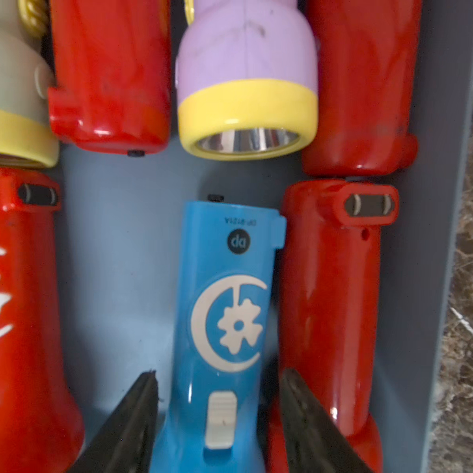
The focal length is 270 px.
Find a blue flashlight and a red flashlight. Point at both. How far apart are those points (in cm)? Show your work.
Blue flashlight: pixel (233, 237), depth ≈ 8.9 cm
Red flashlight: pixel (109, 101), depth ≈ 7.9 cm
Gap across the image ≈ 5.3 cm
Depth gap = 8.9 − 7.9 = 1.0 cm
Total distance = √(gap across the image² + depth gap²) = √(5.3² + 1.0²) = 5.4 cm
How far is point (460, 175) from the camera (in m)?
0.085
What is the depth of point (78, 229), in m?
0.117
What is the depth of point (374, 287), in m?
0.094
